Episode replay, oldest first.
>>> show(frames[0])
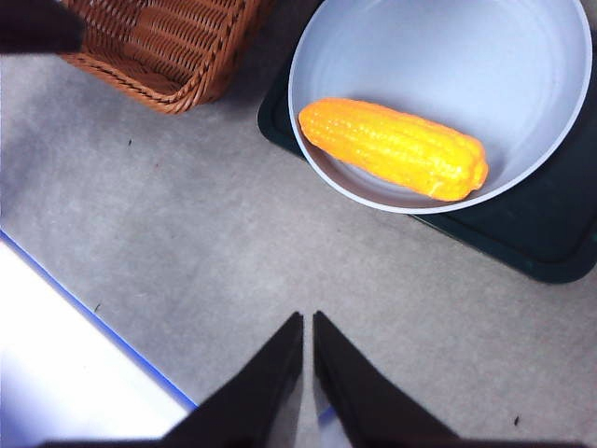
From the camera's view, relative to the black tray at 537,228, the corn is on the left.
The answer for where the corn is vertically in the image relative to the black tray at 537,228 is up.
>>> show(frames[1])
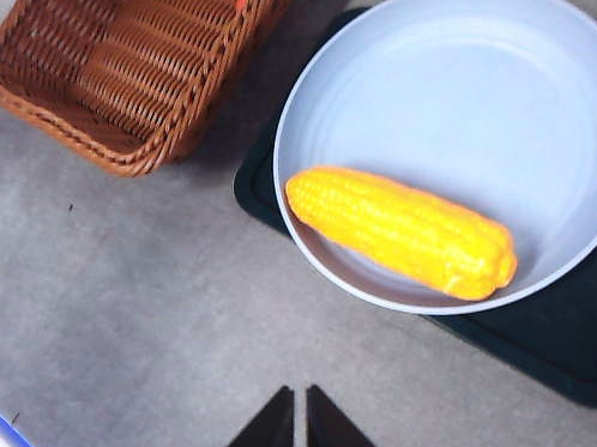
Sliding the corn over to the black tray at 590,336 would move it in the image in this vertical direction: down.
